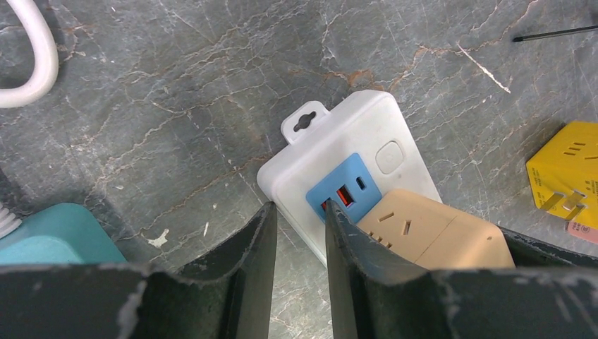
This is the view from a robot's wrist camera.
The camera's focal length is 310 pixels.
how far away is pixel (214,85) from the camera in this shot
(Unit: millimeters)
approximately 143 mm
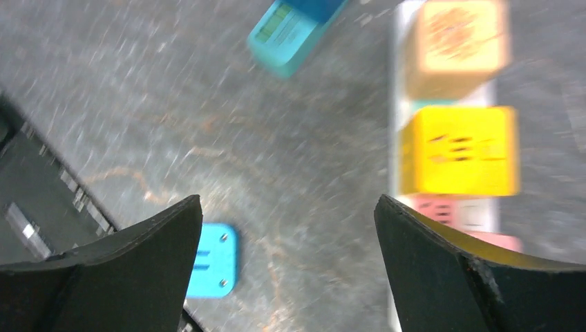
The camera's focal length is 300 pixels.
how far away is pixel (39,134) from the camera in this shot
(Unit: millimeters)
approximately 322 mm
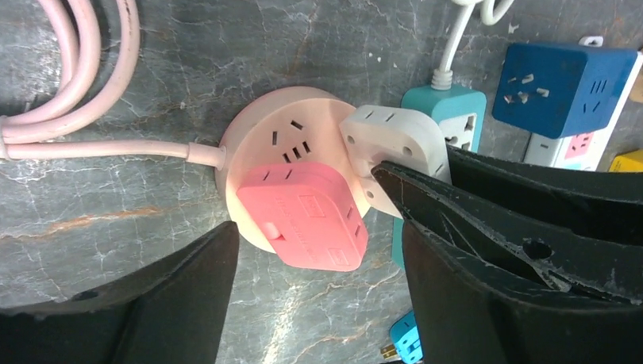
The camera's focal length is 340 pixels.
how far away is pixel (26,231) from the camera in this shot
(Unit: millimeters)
approximately 173 mm
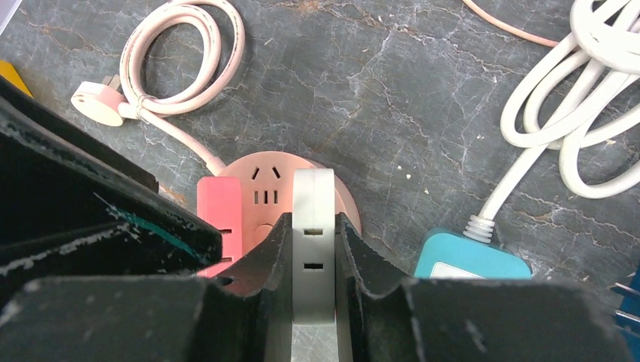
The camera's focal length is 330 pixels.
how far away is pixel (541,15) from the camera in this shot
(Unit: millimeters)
approximately 178 mm
